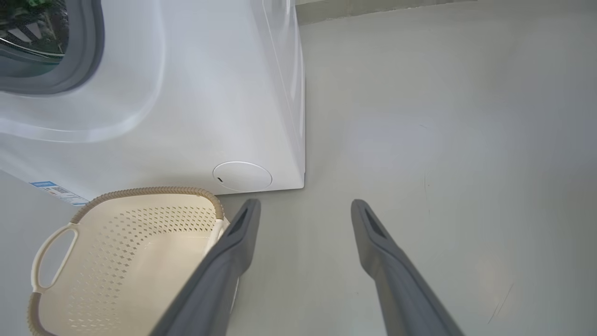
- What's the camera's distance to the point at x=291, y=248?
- Approx. 40.6 cm
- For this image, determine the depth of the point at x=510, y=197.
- Approx. 37.8 cm
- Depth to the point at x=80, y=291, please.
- Approx. 34.5 cm
